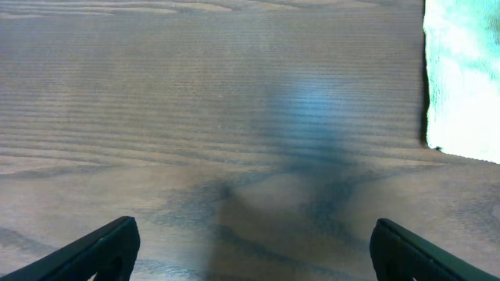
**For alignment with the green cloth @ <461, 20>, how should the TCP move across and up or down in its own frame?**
Right by 21 centimetres, up by 7 centimetres.

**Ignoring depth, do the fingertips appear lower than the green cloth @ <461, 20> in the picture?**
Yes.

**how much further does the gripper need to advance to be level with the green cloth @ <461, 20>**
21 centimetres.

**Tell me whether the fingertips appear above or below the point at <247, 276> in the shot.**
Above.

